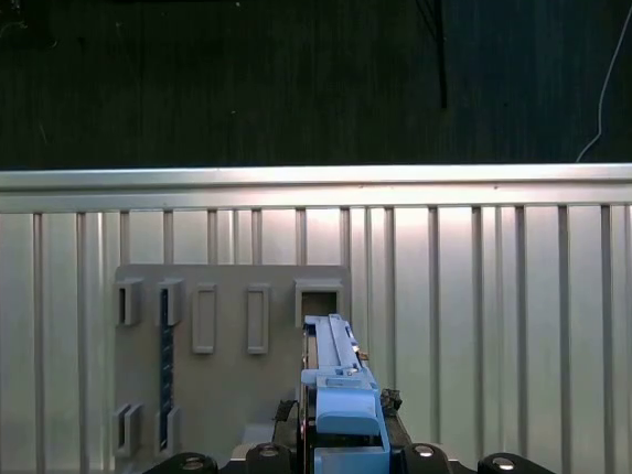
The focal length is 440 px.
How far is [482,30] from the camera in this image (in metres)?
1.232

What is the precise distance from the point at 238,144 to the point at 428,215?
2.966ft

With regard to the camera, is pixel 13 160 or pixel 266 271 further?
pixel 13 160

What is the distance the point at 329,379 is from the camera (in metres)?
0.142

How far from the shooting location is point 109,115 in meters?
1.204

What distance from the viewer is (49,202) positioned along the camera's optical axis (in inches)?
15.19

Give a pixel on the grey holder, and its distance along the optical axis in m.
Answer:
(221, 353), 0.379 m

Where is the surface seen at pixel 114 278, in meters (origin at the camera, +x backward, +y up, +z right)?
(-0.386, -0.037, -0.180)

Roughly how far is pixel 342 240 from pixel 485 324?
15.0 cm

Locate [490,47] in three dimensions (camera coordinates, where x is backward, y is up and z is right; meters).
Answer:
(-1.232, 0.536, 0.493)

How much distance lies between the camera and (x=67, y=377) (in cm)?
38.6

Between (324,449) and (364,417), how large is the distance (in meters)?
0.014

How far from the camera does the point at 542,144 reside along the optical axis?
1232 mm

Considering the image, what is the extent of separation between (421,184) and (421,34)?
0.999 meters

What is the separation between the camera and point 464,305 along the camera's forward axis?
39.5 cm

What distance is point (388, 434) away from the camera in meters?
0.127

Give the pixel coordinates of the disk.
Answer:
[336, 369]

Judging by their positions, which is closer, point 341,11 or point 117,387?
point 117,387
